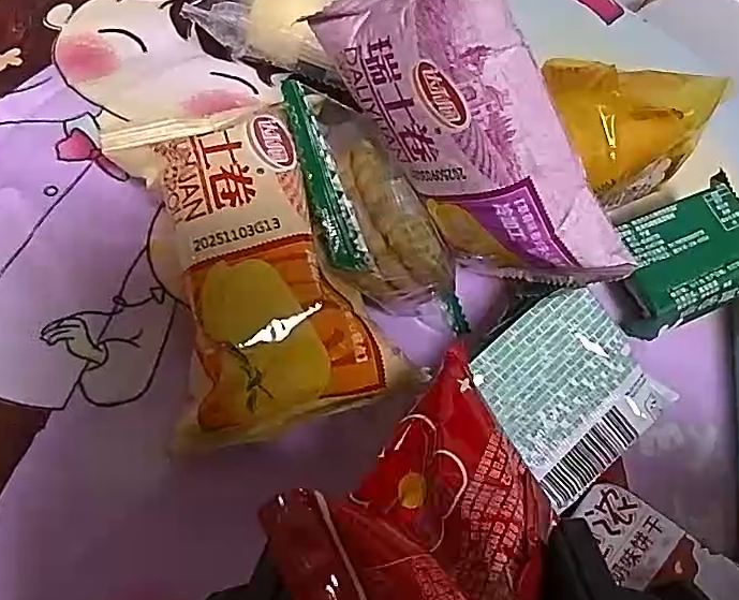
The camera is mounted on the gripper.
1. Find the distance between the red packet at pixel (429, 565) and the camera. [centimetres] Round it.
9 cm
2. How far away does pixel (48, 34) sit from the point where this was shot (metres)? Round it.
0.21 m
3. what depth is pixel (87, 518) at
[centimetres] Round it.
15 cm
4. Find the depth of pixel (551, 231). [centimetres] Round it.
17 cm
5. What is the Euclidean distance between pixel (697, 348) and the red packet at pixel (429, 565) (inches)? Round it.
8 in
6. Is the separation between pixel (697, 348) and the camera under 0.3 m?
yes
